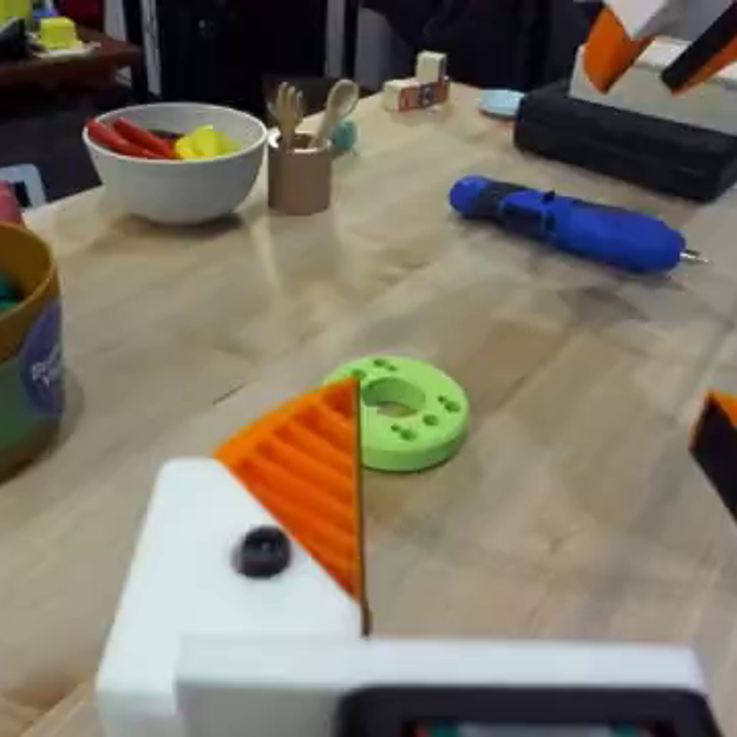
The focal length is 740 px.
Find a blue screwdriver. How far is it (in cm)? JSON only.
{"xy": [617, 236], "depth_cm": 60.6}
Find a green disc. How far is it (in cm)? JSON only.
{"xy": [412, 398], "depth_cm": 45.0}
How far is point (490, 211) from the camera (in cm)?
66.9
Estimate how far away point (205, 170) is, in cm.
58.4
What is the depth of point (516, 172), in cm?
80.3
